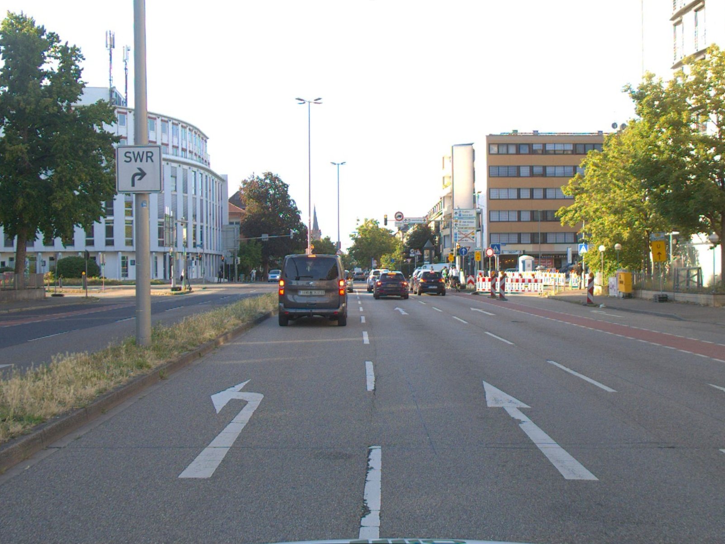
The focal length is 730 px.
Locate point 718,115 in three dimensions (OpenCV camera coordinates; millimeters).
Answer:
(14527, -6061, 29674)

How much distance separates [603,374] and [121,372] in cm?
699

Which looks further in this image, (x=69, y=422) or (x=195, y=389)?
(x=195, y=389)

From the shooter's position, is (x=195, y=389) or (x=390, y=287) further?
(x=390, y=287)

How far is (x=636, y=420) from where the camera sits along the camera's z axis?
7634mm

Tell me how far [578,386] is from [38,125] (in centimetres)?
3873

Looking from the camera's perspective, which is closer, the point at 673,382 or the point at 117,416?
the point at 117,416

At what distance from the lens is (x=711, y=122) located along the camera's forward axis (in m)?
30.9

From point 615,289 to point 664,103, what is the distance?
1192 cm

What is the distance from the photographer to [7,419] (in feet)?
21.4

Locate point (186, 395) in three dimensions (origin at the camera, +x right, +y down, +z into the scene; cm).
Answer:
(-218, 145, 908)

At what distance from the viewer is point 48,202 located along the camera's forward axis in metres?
40.7

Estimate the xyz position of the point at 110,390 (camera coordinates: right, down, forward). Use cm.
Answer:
(-290, 130, 846)

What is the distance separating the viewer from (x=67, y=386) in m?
8.40

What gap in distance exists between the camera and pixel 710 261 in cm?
3989

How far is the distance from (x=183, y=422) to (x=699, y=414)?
5532 millimetres

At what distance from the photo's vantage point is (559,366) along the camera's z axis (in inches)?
461

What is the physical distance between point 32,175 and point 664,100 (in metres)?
34.8

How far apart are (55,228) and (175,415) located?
3739 cm

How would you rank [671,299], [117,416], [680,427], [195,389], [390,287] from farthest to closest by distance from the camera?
[390,287] → [671,299] → [195,389] → [117,416] → [680,427]

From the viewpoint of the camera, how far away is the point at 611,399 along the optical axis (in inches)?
349

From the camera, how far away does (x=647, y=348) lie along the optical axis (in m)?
15.1

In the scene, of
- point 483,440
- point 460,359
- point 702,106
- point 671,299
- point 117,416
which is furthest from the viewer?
point 671,299
